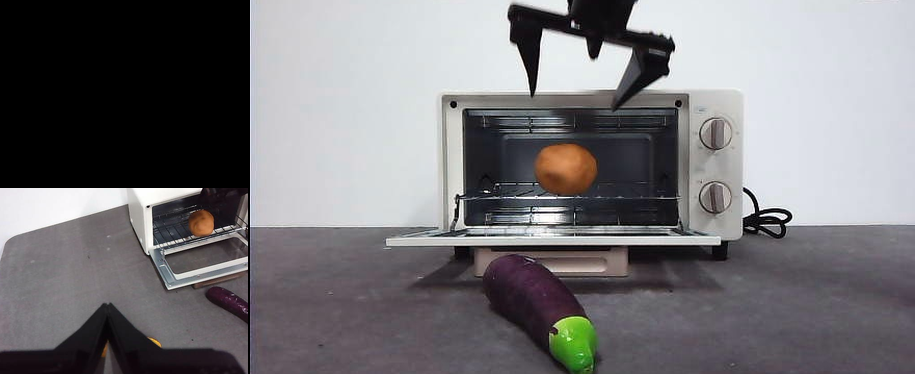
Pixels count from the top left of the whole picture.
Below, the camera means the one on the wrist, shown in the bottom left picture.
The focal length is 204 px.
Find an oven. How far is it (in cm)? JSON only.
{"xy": [139, 210], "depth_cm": 56.7}
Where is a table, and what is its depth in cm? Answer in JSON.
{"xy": [64, 277], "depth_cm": 67.3}
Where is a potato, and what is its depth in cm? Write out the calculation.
Position in the image: (201, 222)
Edge pixels: (201, 209), (201, 237)
Span in pixels = 237 - 209 = 28 px
Real span ~ 7.5 cm
Depth = focal length * real span / span in pixels = 204 * 7.5 / 28 = 54.6 cm
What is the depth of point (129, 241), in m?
0.73
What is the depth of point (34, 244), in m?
0.84
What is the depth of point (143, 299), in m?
0.56
